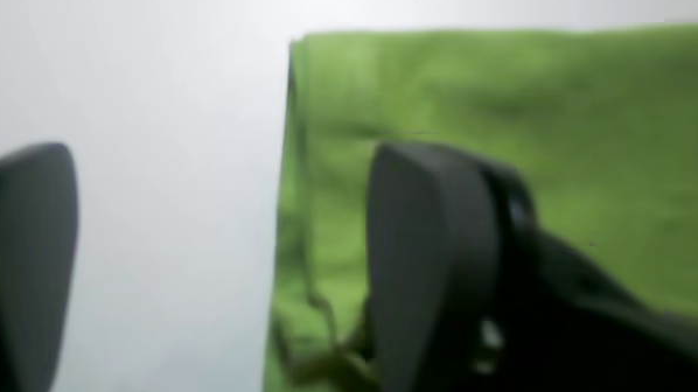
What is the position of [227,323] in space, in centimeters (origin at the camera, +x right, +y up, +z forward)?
(-3.8, -4.0, 19.4)

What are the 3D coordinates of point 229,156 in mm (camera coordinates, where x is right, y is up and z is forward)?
(-41, 13, 210)

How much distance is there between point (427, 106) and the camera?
0.562 feet

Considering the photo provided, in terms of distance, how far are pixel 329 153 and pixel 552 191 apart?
0.184ft

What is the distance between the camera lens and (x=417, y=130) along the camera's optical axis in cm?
17.1

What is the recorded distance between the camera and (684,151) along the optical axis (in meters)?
0.171

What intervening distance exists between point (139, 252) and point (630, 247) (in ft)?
0.462

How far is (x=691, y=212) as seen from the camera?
0.556 feet

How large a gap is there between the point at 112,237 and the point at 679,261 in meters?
0.162

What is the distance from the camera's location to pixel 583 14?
214 mm

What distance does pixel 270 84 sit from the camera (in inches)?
8.52

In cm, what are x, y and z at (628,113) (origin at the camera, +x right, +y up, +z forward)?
(6.6, 2.0, 17.1)

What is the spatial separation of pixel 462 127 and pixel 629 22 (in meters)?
0.074

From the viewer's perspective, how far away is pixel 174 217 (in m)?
0.205

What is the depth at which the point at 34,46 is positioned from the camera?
22.6 cm

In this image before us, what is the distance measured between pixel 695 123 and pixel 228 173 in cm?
12.8

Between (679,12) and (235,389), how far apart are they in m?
0.173

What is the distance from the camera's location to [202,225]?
8.02 inches
